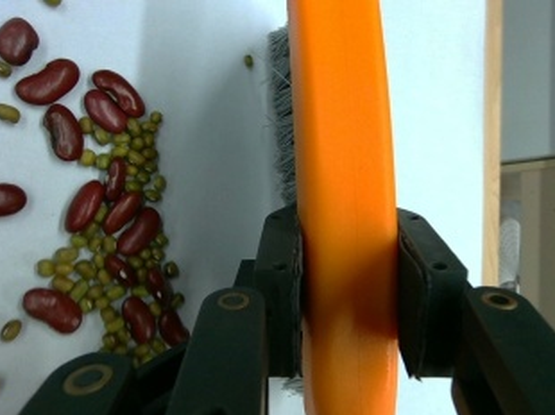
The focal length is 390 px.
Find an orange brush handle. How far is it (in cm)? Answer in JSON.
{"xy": [341, 102], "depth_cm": 8.2}
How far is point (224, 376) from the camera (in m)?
0.05
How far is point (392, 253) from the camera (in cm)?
8.5
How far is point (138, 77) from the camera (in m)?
0.12
